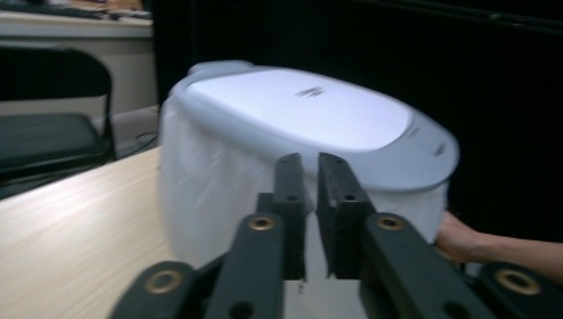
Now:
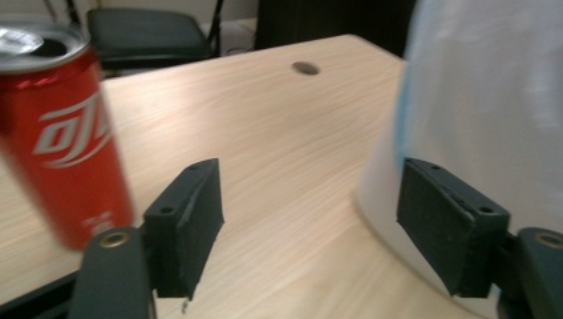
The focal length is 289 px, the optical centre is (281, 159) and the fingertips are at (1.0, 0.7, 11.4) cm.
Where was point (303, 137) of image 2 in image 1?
[164, 235]
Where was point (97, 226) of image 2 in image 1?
out of view
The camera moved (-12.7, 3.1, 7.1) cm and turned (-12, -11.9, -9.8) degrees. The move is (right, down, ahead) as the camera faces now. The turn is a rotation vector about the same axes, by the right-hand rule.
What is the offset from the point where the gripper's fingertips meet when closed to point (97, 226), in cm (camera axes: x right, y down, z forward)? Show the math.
In image 1: out of view, so can't triangulate
Depth ≈ 19.9 cm
Right of the camera = (x - centre x) · depth / focal length = (97 - 281) · 19.9 / 289 = -12.7 cm
Down from the camera = (y - centre y) · depth / focal length = (226 - 159) · 19.9 / 289 = 4.6 cm
Offset = (right, down, depth) - fingertips = (-12.7, 4.6, 19.9) - (1.0, 0.7, 11.4) = (-13.7, 3.9, 8.5) cm
Between the fingers? no
